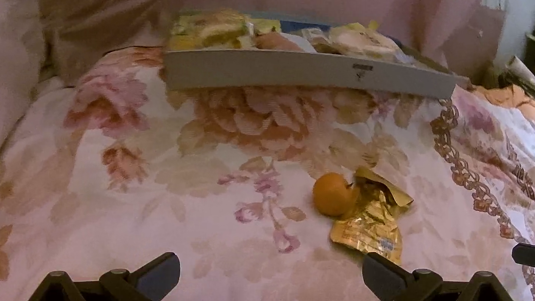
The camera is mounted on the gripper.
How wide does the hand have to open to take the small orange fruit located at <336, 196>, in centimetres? I'd estimate 3.6 centimetres.
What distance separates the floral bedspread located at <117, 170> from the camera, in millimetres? Somewhere near 216 millimetres.
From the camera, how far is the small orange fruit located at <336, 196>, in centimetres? Its depth is about 22.1 centimetres.
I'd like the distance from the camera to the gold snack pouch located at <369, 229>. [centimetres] Somewhere near 21.6 centimetres.
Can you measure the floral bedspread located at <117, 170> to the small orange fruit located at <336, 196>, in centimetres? They're about 18.3 centimetres apart.
